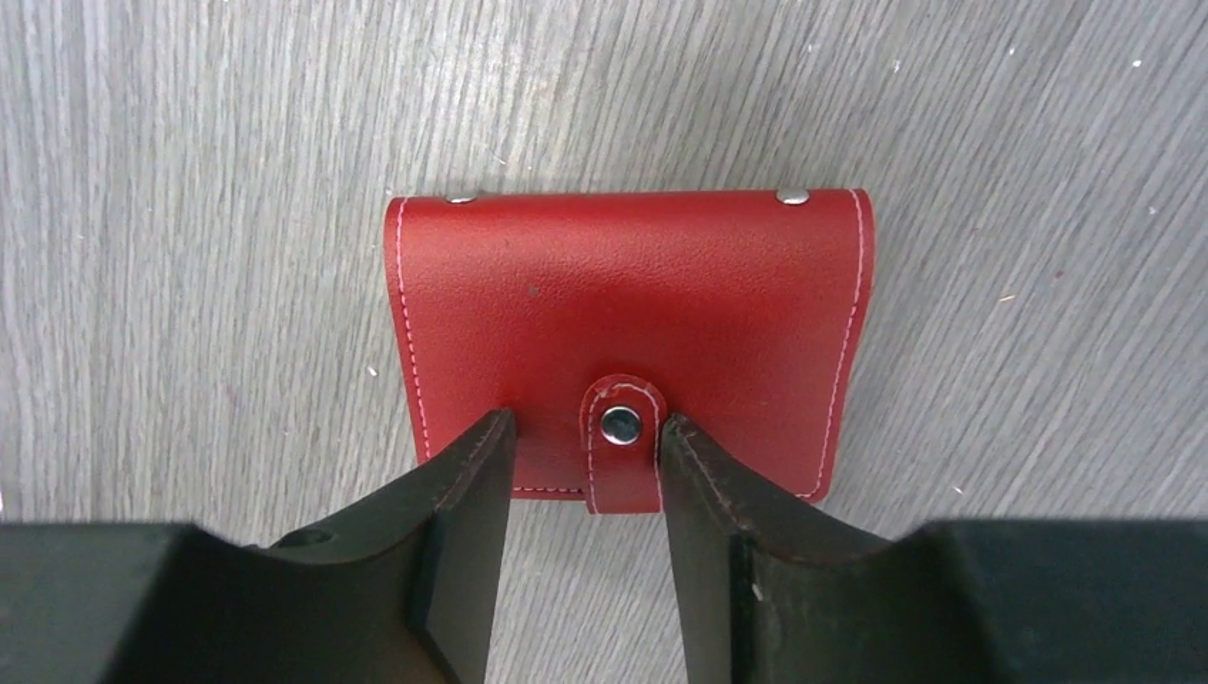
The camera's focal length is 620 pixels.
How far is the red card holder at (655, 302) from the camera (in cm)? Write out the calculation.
True span ≈ 10.1 cm
Opposite edges: (401, 357), (856, 348)
Span in the image = √((856 − 401)² + (357 − 348)²) = 455 px
Depth = focal length × true span ÷ span in the image = 620 × 10.1 ÷ 455 = 13.8 cm
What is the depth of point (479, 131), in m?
0.143
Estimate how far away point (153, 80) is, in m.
0.144
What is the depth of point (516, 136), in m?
0.142
